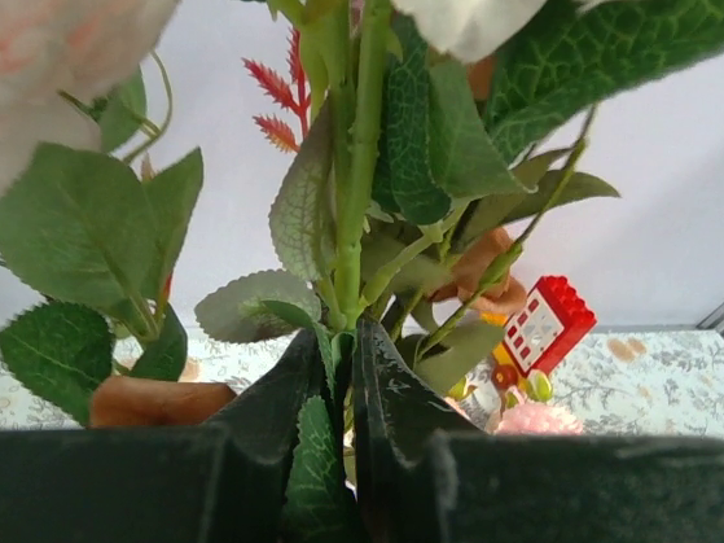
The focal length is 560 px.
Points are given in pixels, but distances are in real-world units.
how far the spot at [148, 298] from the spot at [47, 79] I get 69 mm.
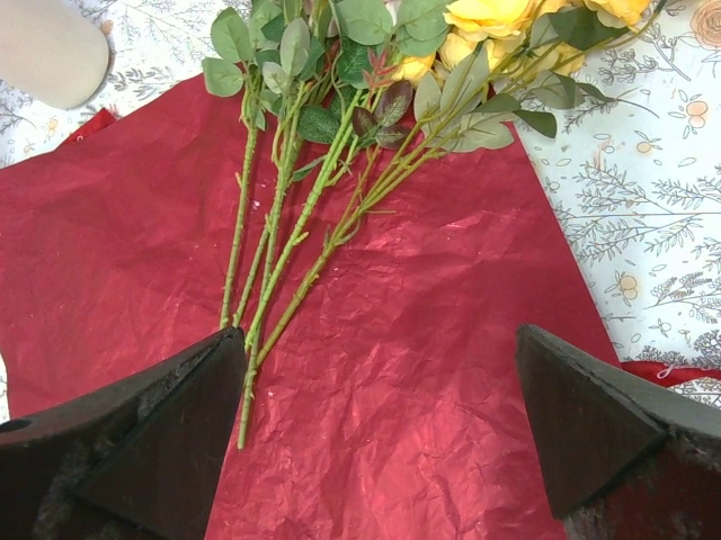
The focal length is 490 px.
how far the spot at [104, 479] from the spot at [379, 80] I get 340 mm.
